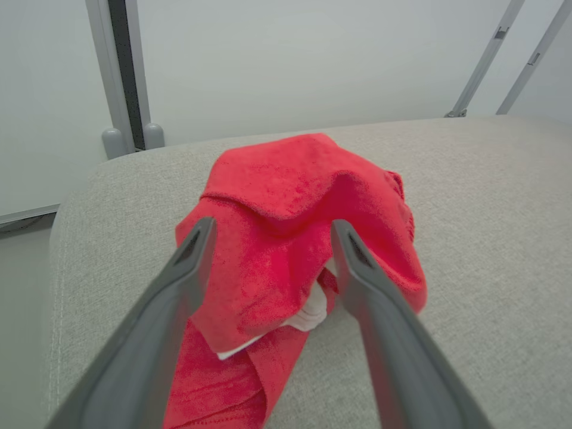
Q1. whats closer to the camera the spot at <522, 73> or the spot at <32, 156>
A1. spot at <32, 156>

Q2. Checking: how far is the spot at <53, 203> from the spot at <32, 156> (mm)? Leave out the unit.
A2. 120

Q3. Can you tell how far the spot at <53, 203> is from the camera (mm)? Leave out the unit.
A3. 609

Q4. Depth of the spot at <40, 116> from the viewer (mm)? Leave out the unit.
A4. 495

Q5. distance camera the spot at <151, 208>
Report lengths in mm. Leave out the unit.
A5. 270

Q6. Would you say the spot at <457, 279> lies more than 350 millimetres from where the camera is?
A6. No.

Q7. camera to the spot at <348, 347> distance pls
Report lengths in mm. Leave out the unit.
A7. 193

